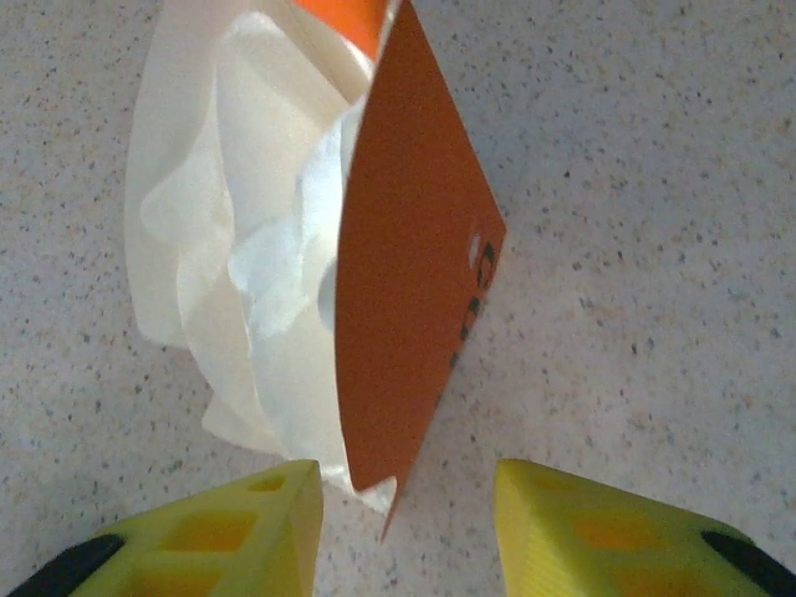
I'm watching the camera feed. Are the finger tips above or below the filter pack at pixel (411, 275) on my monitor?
below
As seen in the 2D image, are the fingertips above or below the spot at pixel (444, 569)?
above
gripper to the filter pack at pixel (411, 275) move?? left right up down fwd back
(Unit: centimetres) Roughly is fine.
right: 0 cm / up: 3 cm / forward: 3 cm
